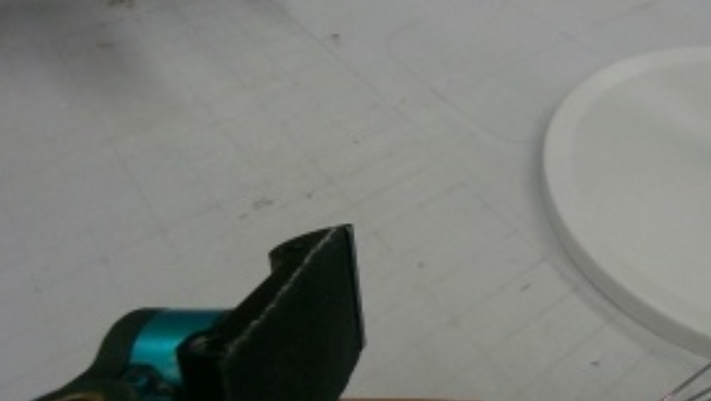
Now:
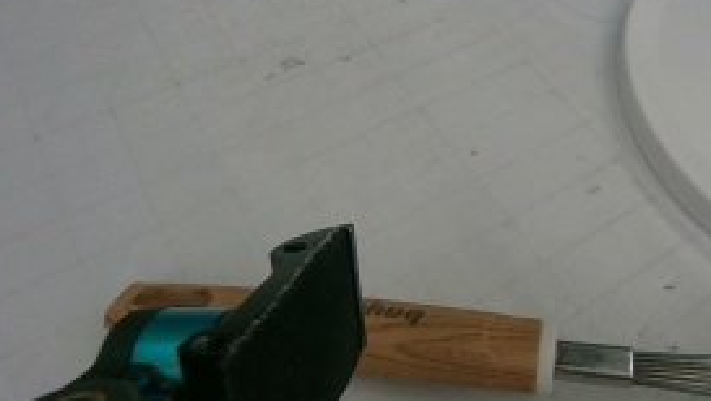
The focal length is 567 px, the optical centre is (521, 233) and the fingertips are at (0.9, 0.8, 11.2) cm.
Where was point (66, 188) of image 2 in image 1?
[63, 331]
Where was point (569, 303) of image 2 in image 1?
[509, 386]
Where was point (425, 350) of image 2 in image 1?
out of view
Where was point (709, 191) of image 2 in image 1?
[622, 278]
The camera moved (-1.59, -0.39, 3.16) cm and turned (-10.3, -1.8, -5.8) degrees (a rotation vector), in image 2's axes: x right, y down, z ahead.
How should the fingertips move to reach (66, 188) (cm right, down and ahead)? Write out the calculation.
Same point in image 1: (63, 331)
Lens distortion: small, but there's too little parallax to triangulate reliably
Estimated depth ≈ 18.2 cm
Right of the camera ≈ -14.8 cm
Down from the camera ≈ -1.4 cm
From the fingertips = (right, down, depth) − fingertips = (-14.8, -1.4, 18.2) − (0.9, 0.8, 11.2) = (-15.7, -2.2, 7.0) cm
Between the fingers? no
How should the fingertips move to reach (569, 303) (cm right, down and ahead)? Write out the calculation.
Same point in image 1: (509, 386)
Lens distortion: small
Without the rotation = (509, 386) rotated by (10.3, 1.8, 5.8) degrees = (517, 280)
Shift in x = 517 − 569 = -52 px
Pixels from centre = 517 − 521 = -4 px
Depth = (focal length × move right − pixels from centre × move ahead) ÷ shift = (567 × (-1.59) − (-4) × 3.16) ÷ (-52) = (-901.53 − (-12.64)) ÷ (-52) = -888.89 ÷ (-52) = 17.1 cm
Right of the camera = (x − centre x) × depth ÷ focal length = (569 − 521) × 17.1 ÷ 567 = 1.4 cm
Down from the camera = (y − centre y) × depth ÷ focal length = (303 − 233) × 17.1 ÷ 567 = 2.1 cm
From the fingertips = (right, down, depth) − fingertips = (1.4, 2.1, 17.1) − (0.9, 0.8, 11.2) = (0.5, 1.3, 5.9) cm
Between the fingers? no
